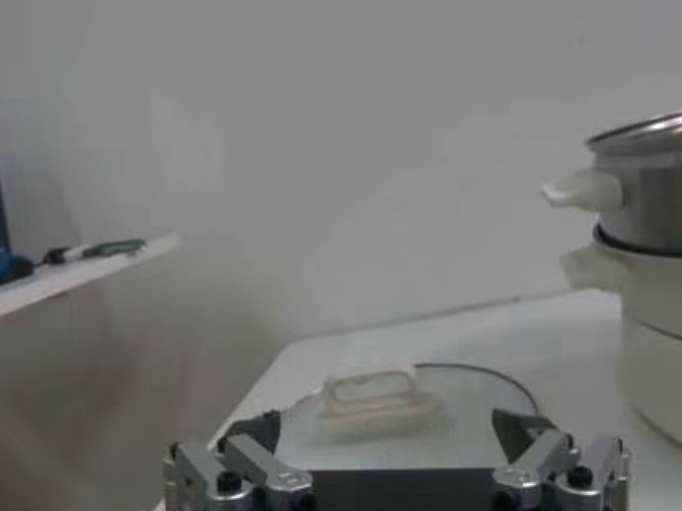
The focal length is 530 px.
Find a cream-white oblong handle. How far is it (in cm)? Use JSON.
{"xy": [589, 192], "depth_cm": 36.1}
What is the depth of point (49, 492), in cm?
102.9
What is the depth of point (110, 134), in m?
0.807
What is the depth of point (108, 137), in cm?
80.8
